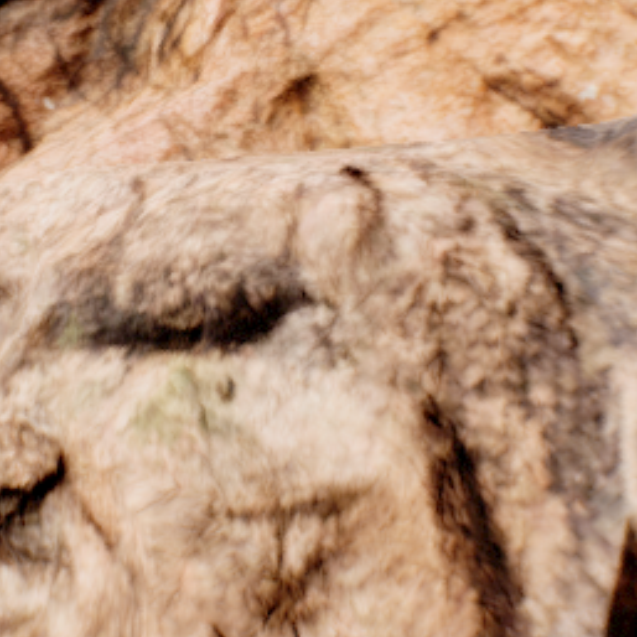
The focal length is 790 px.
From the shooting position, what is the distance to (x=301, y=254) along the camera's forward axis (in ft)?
9.96

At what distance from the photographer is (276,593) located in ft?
8.78

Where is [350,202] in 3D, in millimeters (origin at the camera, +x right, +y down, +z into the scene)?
(109, -428, 2842)

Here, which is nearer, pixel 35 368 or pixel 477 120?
pixel 35 368

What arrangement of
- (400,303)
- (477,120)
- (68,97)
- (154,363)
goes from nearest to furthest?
(400,303) → (154,363) → (477,120) → (68,97)

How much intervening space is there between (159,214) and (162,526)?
1.36 m

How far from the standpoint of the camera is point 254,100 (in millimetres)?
8320

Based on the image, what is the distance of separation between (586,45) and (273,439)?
6075mm

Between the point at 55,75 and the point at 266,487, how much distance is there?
8.93 m

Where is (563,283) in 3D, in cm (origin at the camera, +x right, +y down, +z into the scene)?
(79, -14, 273)

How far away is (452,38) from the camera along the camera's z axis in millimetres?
7782

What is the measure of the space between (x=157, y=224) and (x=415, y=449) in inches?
60.3

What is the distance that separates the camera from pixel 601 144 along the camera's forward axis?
11.2 ft

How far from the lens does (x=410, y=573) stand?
2.56 meters

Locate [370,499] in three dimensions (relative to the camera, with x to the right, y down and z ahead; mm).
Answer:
(147, 541, 2677)

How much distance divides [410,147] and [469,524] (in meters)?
1.83

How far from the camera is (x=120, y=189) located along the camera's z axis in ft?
13.5

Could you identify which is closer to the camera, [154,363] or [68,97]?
[154,363]

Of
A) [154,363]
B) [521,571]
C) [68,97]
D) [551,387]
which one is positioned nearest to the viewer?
[521,571]

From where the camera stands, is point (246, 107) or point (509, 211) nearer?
point (509, 211)

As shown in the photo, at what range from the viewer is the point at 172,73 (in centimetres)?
960

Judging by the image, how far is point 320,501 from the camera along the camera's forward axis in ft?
8.96

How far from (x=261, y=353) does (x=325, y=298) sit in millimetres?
311
